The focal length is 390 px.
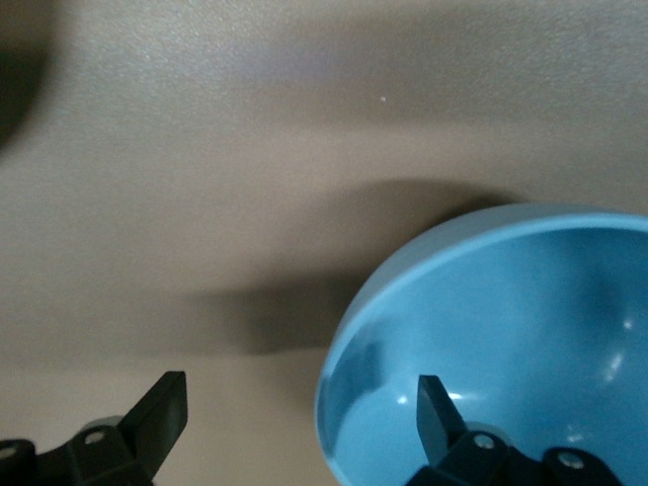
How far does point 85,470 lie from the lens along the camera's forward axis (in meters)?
0.088

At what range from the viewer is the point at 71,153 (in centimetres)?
14.8

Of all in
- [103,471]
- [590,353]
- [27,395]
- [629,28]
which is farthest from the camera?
[27,395]

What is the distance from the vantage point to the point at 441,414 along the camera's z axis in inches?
4.72

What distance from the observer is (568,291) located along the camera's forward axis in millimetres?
155

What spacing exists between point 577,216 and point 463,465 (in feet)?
0.216

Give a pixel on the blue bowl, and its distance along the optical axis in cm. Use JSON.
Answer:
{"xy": [505, 333], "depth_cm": 16.9}

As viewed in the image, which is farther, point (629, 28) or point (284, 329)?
point (284, 329)

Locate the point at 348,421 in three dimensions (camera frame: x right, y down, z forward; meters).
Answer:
(0.008, 0.063, 0.142)

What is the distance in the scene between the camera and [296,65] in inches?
5.18

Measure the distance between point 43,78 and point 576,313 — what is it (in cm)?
21.9

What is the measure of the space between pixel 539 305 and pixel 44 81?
20.6 cm

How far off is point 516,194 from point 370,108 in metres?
0.064

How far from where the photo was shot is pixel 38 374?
199 millimetres

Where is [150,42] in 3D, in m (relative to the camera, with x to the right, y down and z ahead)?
(-0.059, -0.069, 0.131)

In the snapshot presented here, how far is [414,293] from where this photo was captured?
0.161 m

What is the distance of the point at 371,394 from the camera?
15.6 cm

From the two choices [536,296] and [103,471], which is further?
[536,296]
